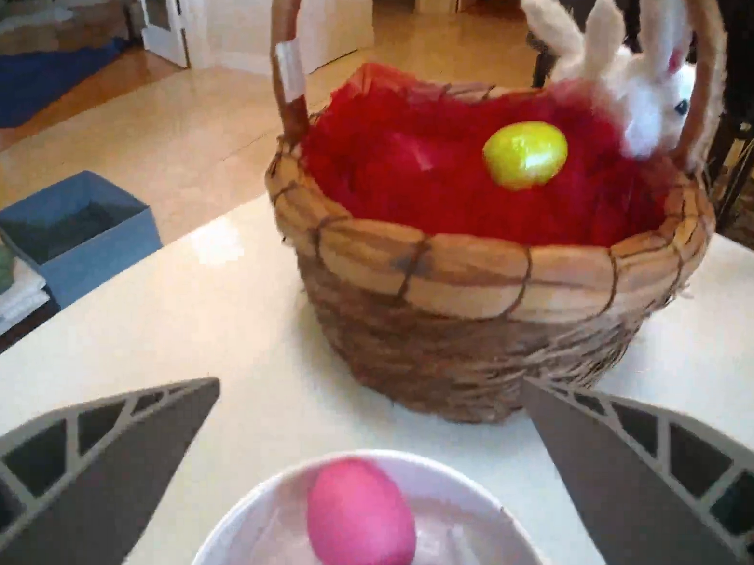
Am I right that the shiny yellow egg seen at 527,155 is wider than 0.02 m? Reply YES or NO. YES
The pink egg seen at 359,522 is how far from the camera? Around 0.163 m
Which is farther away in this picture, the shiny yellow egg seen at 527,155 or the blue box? The blue box
